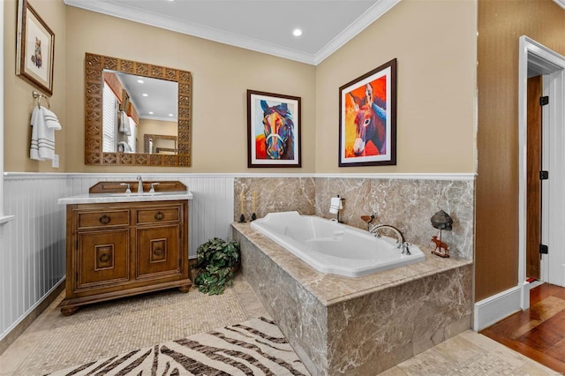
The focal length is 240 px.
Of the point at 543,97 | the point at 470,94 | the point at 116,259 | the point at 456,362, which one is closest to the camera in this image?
the point at 456,362

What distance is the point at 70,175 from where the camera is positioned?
7.66 feet

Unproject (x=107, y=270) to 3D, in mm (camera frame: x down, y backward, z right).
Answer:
(665, -1969, -1412)

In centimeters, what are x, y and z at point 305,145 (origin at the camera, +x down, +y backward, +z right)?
(-60, -345, 32)

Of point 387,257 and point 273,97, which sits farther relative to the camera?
point 273,97

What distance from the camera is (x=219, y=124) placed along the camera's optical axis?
9.62 ft

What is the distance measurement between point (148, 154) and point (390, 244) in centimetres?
253

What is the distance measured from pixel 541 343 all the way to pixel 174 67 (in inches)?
152

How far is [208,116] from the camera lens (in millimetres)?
2871

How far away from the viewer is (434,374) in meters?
1.33

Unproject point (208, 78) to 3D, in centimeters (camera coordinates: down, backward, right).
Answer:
(-128, -287, -87)

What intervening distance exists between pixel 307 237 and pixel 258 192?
844mm

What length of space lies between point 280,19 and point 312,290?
8.82 ft

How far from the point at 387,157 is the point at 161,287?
239 centimetres

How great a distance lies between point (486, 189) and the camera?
1740 millimetres

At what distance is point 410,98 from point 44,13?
3.08 m

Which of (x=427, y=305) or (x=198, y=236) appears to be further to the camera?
(x=198, y=236)

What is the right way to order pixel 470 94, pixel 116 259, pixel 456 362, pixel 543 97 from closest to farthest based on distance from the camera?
1. pixel 456 362
2. pixel 470 94
3. pixel 116 259
4. pixel 543 97

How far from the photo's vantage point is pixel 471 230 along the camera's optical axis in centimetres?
168

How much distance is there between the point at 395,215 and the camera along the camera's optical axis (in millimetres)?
2236

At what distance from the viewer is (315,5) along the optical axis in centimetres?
239

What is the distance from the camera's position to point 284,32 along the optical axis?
111 inches

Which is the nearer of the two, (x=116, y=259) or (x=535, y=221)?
(x=116, y=259)
